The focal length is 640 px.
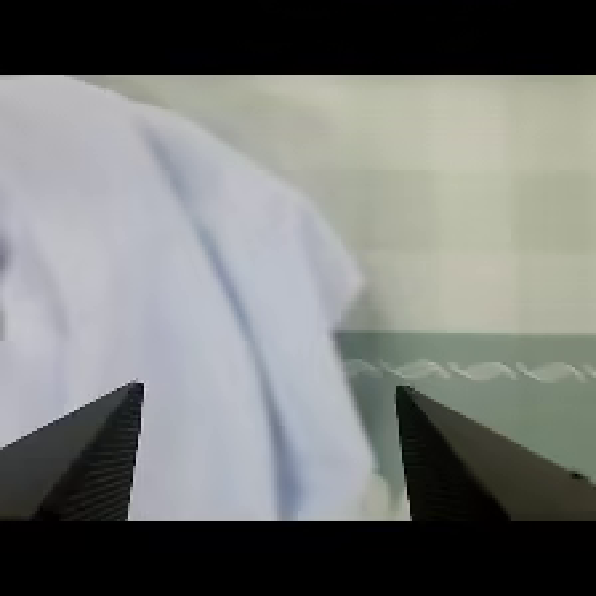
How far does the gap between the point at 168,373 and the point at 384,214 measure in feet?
0.443

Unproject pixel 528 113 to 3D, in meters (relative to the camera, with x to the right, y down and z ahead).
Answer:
(0.126, -0.098, 0.321)

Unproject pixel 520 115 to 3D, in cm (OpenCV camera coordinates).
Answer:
(12.2, -9.7, 32.1)

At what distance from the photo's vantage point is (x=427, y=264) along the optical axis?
0.324m

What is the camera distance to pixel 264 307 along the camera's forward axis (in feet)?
1.055

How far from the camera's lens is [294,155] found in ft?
1.044

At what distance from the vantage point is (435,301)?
0.326 m

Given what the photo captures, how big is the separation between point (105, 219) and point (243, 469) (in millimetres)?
145

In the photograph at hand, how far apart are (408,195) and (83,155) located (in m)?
0.163

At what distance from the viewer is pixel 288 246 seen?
1.054ft

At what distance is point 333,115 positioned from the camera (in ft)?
1.041

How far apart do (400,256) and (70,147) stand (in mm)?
173

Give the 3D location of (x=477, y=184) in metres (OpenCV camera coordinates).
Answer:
(0.101, -0.063, 0.323)

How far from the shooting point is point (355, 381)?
32.8 centimetres

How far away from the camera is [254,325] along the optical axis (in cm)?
32.2

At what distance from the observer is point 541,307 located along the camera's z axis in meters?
0.327

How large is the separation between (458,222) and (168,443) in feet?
0.607

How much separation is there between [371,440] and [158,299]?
0.130 meters
